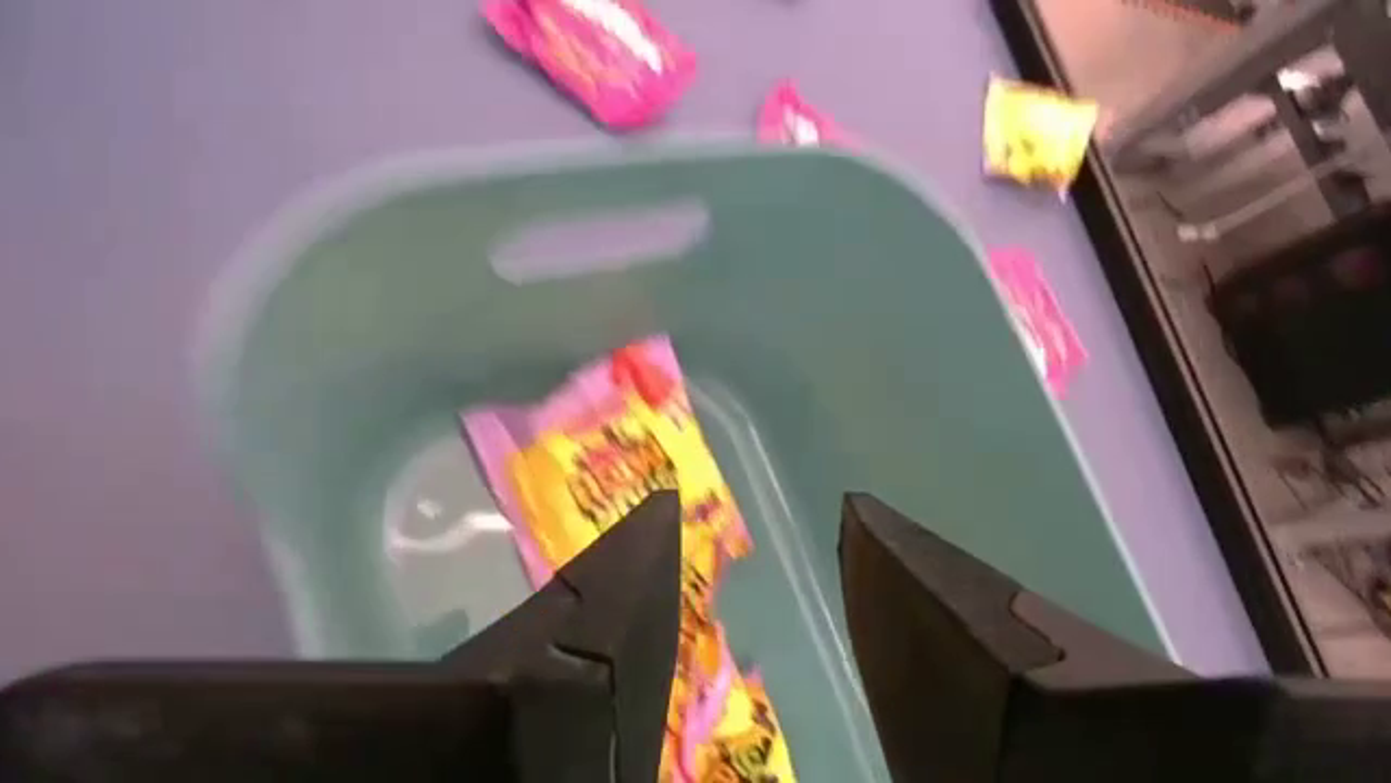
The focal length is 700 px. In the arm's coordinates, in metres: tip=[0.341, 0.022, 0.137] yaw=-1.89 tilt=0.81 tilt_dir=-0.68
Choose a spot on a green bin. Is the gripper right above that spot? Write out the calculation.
Green bin: at (822, 303)
Spot straight below the gripper: (577, 602)
Gap right in the picture ≈ 0.058 m
Gap up in the picture ≈ 0.089 m
Picture right, in the arm's axes = (cos(yaw), sin(yaw)) = (cos(-1.89), sin(-1.89)) = (-0.314, -0.949)
Picture up, in the arm's axes = (-sin(yaw), cos(yaw)) = (0.949, -0.314)
Move = gap right · picture right + gap up · picture up = 0.058 · (-0.314, -0.949) + 0.089 · (0.949, -0.314) = (0.066, -0.083) m
Goal = tip + move = (0.341, 0.022) + (0.066, -0.083) = (0.407, -0.061) m
Distance to move = √(0.066² + (-0.083)²) = 0.106 m
Lined up (within 0.02 m)? 0.106 ≥ 0.02, so no
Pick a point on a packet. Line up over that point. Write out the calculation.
Packet: at (1039, 122)
Spot straight below the gripper: (577, 602)
Gap right in the picture ≈ 0.255 m
Gap up in the picture ≈ 0.284 m
Picture right, in the arm's axes = (cos(yaw), sin(yaw)) = (cos(-1.89), sin(-1.89)) = (-0.314, -0.949)
Picture up, in the arm's axes = (-sin(yaw), cos(yaw)) = (0.949, -0.314)
Move = gap right · picture right + gap up · picture up = 0.255 · (-0.314, -0.949) + 0.284 · (0.949, -0.314) = (0.189, -0.331) m
Goal = tip + move = (0.341, 0.022) + (0.189, -0.331) = (0.530, -0.309) m
Distance to move = √(0.189² + (-0.331)²) = 0.381 m
Already lined up (within 0.02 m)? 0.381 ≥ 0.02, so no
